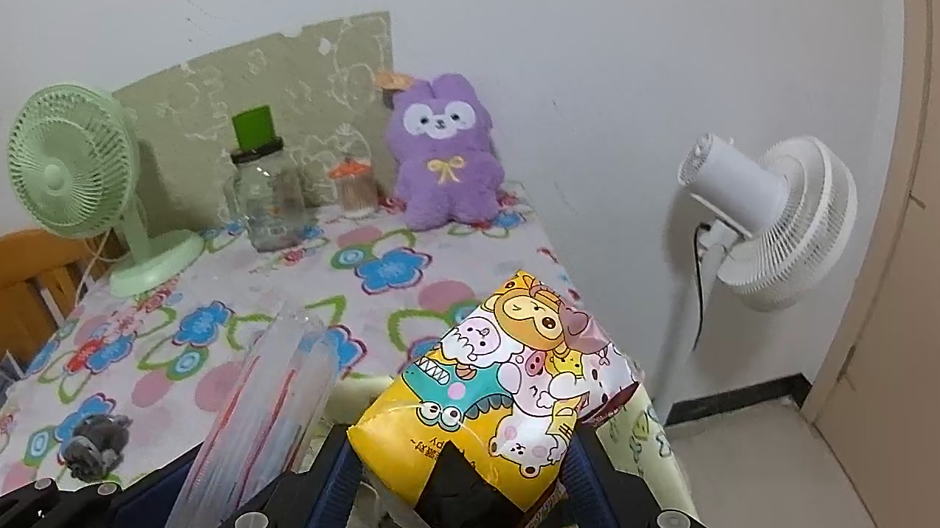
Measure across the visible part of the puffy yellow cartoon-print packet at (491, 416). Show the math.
Physical size ≈ 4.5 cm
Endpoints: (423, 355), (557, 476)
Apparent size = √((557 - 423)² + (476 - 355)²) = 181 px
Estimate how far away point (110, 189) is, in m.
0.418
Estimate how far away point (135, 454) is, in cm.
29.6
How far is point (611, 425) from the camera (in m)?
0.208
